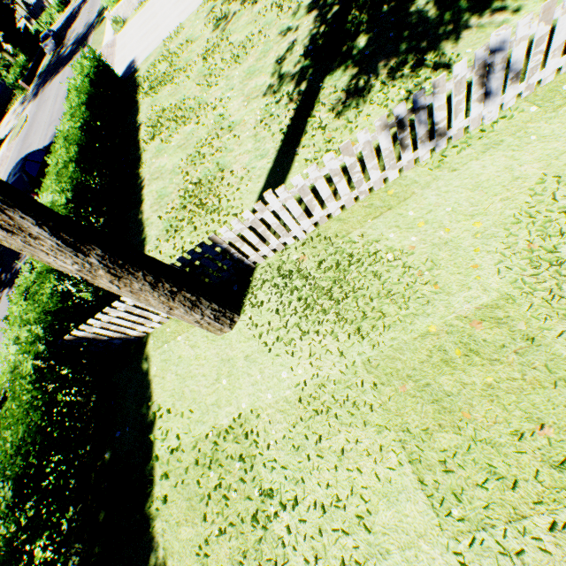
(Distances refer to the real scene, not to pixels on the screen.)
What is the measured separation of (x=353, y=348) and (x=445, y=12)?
23.6 feet

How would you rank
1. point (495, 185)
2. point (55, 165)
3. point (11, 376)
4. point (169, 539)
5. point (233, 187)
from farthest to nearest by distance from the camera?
point (55, 165), point (233, 187), point (11, 376), point (169, 539), point (495, 185)

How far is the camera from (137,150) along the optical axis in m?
10.8

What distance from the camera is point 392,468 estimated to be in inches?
133

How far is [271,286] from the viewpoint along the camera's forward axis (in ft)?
17.3

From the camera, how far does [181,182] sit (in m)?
8.37

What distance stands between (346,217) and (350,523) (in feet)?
14.5

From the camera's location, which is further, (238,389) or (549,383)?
(238,389)

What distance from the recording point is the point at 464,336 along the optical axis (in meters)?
3.55

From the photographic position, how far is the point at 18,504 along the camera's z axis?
4.13 metres

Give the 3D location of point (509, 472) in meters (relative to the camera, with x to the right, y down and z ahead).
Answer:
(2.34, 1.95, 2.91)

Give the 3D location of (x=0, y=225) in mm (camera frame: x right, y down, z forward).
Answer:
(-2631, -531, 2635)

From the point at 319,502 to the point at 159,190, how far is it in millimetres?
8843

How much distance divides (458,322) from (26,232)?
496 centimetres

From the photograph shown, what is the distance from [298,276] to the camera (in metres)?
5.02

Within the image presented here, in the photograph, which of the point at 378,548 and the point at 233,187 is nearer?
the point at 378,548

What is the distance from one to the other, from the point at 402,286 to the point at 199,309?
319cm

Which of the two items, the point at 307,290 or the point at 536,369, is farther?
the point at 307,290

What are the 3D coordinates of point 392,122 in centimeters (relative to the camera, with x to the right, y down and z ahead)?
(154, -227, 400)

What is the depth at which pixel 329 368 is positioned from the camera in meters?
4.18

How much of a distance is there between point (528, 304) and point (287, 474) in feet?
12.4

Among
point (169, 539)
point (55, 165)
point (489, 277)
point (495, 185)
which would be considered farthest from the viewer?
point (55, 165)

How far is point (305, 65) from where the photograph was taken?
763cm
